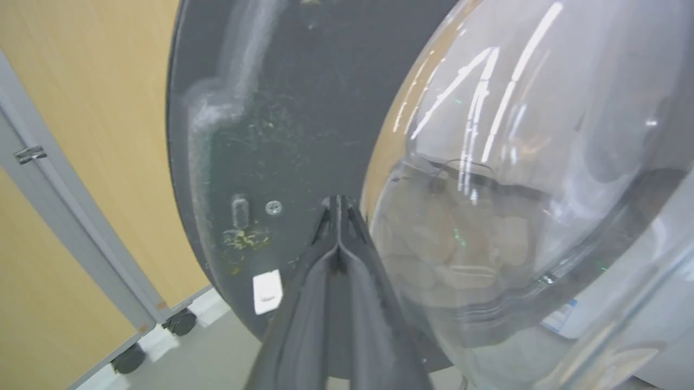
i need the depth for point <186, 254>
665 mm
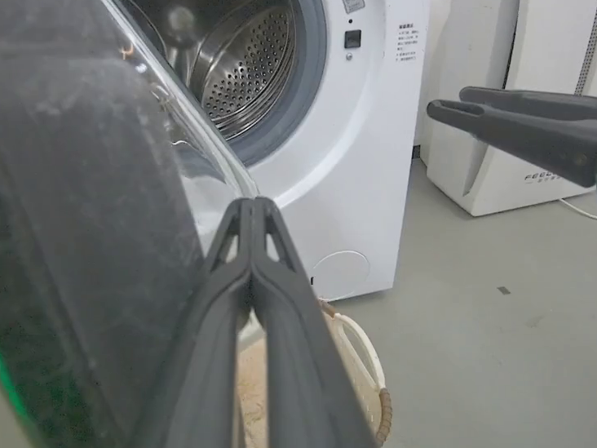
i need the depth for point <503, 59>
789 mm
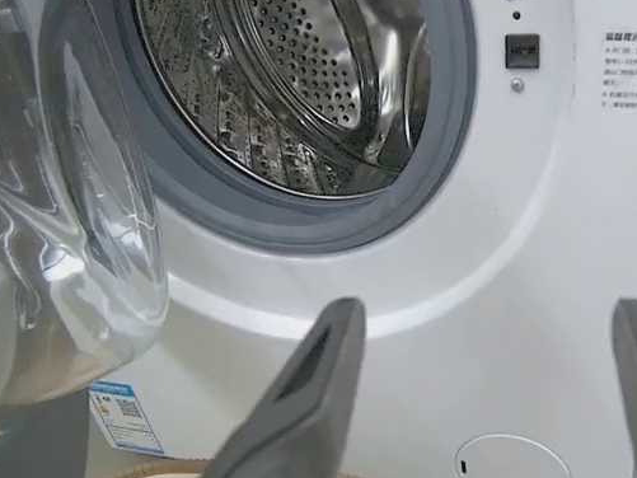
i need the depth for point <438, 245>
497 mm
